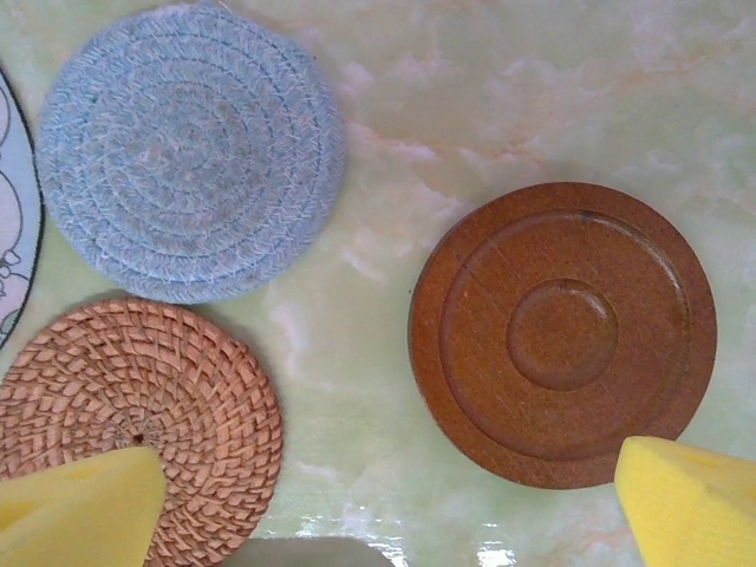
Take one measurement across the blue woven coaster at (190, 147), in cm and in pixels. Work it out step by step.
Actual size: about 10.7 cm
Opposite edges: (51, 92), (325, 219)
Apparent size = sqrt((325 - 51)^2 + (219 - 92)^2) = 302 px
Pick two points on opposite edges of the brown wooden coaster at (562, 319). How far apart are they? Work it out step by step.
Actual size: about 10.8 cm
Opposite edges: (435, 417), (690, 248)
Apparent size = sqrt((690 - 435)^2 + (417 - 248)^2) = 306 px
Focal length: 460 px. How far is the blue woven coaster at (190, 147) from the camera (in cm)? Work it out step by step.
Depth = focal length * actual size / apparent size = 460 * 10.7 / 302 = 16.3 cm
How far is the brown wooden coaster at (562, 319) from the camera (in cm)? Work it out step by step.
Depth = focal length * actual size / apparent size = 460 * 10.8 / 306 = 16.2 cm
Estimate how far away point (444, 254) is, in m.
0.16
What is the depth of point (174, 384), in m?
0.17
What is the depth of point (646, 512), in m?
0.08
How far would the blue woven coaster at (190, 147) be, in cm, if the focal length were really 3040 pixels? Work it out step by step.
Depth = focal length * actual size / apparent size = 3040 * 10.7 / 302 = 107.7 cm
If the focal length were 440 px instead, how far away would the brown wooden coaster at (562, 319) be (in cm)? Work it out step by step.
Depth = focal length * actual size / apparent size = 440 * 10.8 / 306 = 15.5 cm
